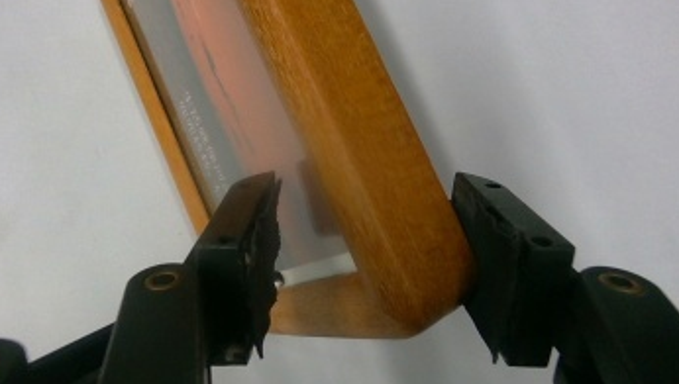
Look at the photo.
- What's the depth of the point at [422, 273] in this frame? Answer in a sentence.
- The point at [422, 273] sits about 0.083 metres away.
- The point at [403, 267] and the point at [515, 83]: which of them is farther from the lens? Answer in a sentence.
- I'd go with the point at [515, 83].
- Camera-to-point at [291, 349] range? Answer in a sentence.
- The point at [291, 349] sits about 0.185 metres away.
